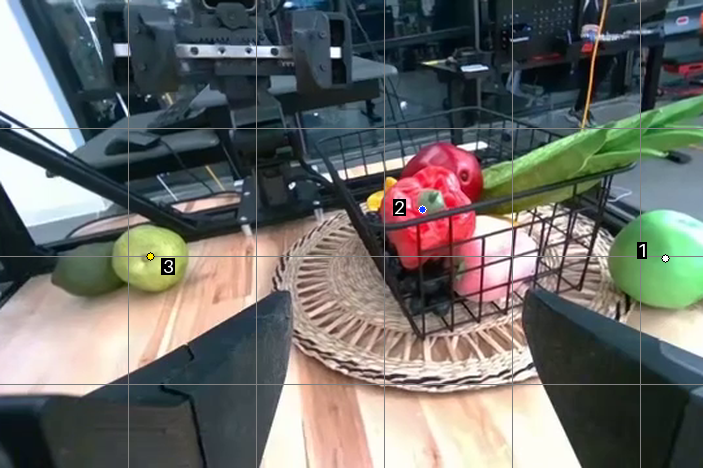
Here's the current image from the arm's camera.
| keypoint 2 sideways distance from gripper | Right by 25 mm |
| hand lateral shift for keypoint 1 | Right by 222 mm |
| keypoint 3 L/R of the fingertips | Left |
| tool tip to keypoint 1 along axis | 210 mm |
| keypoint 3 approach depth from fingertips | 334 mm |
